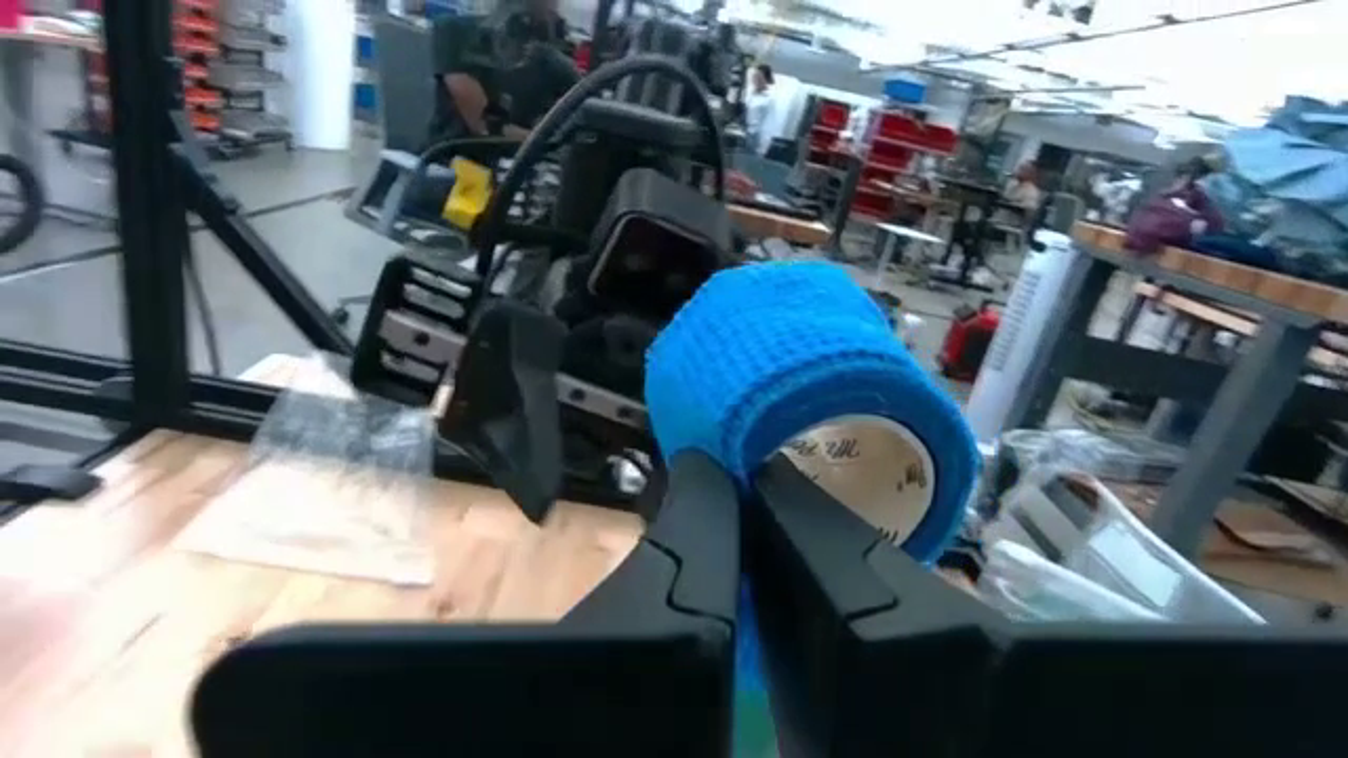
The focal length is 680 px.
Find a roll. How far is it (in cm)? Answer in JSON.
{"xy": [784, 371], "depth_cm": 9.9}
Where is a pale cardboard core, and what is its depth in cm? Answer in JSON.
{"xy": [858, 453], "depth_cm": 11.2}
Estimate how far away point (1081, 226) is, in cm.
170.1
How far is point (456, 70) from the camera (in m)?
2.02
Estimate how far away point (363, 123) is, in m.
4.69
